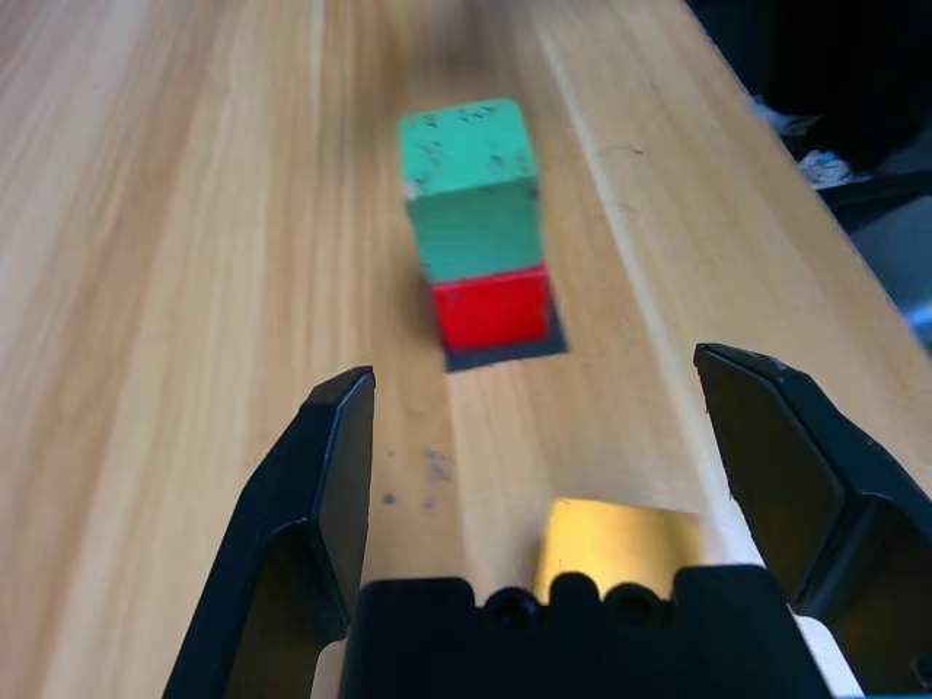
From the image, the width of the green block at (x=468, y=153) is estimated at 3.9 centimeters.
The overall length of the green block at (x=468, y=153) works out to 5.7 centimeters.
